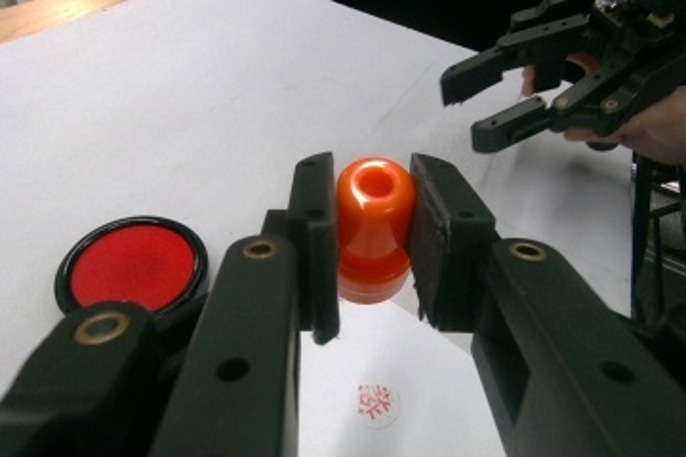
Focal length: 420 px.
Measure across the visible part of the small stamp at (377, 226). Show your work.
Actual size: about 3.9 cm
Edge pixels: (377, 158), (377, 301)
Size in pixels = 301 - 158 = 143 px
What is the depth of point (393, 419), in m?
0.183
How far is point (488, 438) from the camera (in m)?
0.183
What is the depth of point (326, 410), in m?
0.182
